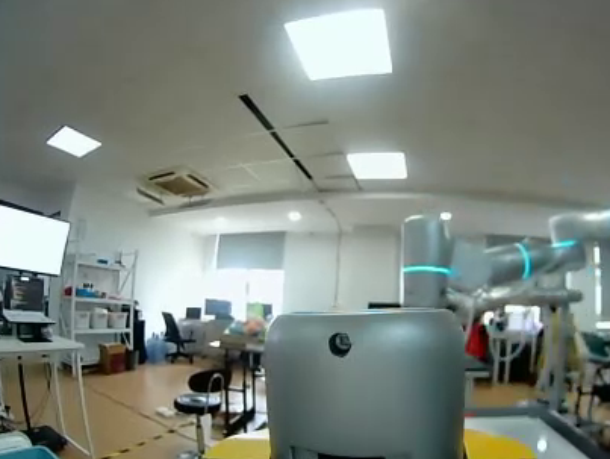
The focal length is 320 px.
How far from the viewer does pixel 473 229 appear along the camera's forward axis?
4.71 metres

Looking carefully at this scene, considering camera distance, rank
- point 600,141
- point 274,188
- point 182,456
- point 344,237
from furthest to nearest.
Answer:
point 344,237 → point 274,188 → point 600,141 → point 182,456

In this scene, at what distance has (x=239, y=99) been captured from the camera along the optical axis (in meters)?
2.49

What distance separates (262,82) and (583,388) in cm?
355.7

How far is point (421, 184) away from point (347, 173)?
93.9 centimetres

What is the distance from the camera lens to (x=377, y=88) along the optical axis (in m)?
2.24

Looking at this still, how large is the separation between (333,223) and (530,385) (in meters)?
3.95

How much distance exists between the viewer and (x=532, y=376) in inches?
132.20

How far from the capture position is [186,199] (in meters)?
4.93

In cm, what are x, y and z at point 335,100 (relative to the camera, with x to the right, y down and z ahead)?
(19.6, -104.8, 245.0)

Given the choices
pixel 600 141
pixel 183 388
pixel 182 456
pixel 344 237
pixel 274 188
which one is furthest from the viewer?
pixel 344 237

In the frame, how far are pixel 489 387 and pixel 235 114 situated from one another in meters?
4.37

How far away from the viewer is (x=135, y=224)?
492.0cm

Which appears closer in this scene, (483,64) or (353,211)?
(483,64)

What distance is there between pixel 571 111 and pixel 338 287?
4182 mm

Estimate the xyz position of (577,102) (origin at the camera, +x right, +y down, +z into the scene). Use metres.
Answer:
(1.927, -1.128, 1.651)

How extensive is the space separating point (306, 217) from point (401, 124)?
8.940 feet

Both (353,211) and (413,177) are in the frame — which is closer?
(413,177)

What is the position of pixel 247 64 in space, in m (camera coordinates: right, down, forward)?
(-0.461, -1.188, 2.069)

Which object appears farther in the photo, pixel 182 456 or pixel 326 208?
pixel 326 208

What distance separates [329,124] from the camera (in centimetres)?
282.2

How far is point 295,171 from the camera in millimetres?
3891

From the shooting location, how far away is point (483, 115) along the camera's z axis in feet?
7.38
